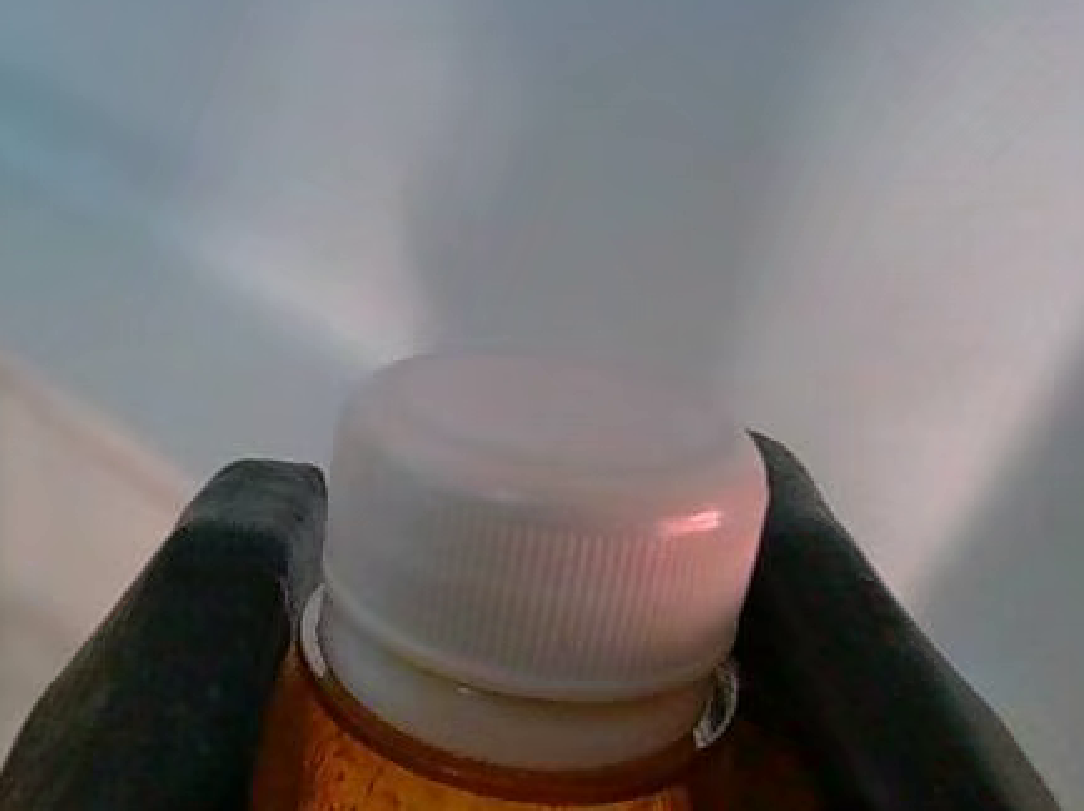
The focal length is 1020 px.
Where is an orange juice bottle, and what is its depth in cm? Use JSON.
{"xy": [544, 541], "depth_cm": 6.0}
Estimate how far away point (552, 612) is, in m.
0.061
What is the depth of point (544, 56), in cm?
16.8
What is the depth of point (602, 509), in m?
0.060
